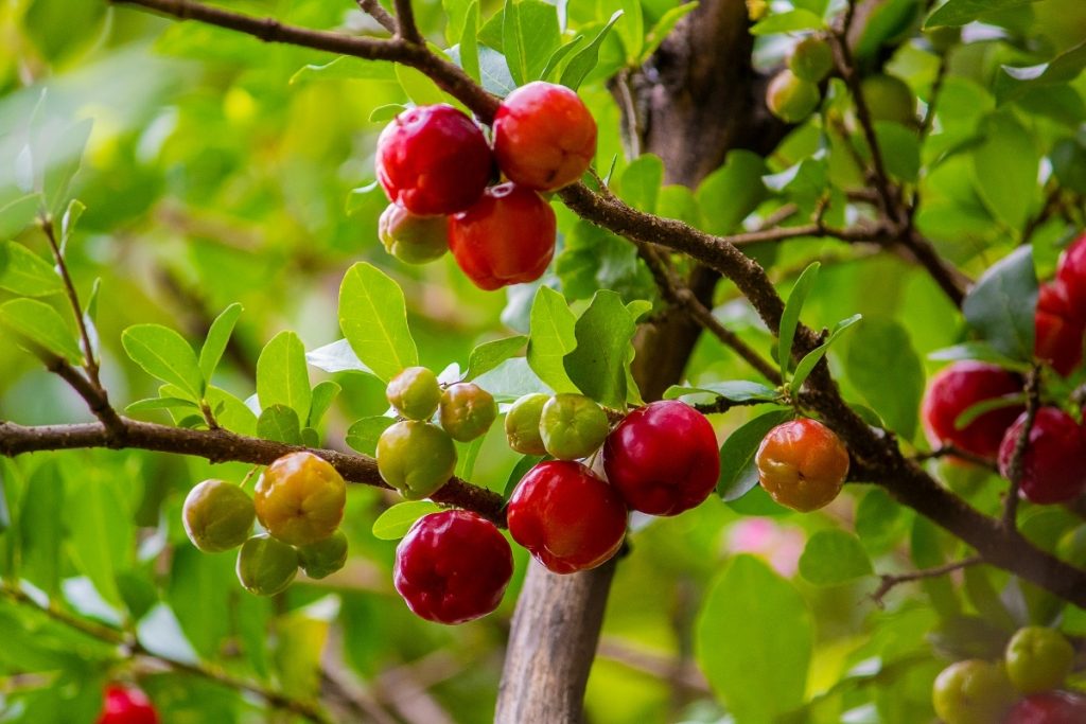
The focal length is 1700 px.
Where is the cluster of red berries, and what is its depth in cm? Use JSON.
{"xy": [461, 177], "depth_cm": 29.2}
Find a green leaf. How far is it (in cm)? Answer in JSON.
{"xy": [375, 320], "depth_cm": 32.6}
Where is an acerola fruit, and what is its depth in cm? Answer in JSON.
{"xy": [567, 516], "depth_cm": 30.5}
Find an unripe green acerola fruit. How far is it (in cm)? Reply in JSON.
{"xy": [415, 458], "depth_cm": 29.5}
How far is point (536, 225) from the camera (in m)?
0.304
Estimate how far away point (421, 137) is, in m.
0.288
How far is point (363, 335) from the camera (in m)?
0.326
